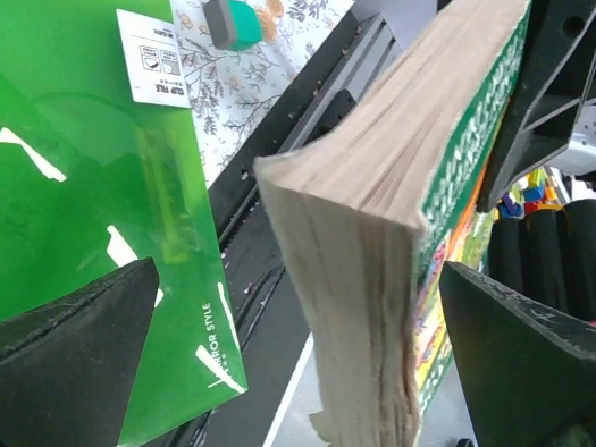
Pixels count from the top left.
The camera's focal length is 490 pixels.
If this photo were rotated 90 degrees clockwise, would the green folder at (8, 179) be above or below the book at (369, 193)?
above
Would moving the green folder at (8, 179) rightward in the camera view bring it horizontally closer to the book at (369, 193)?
yes
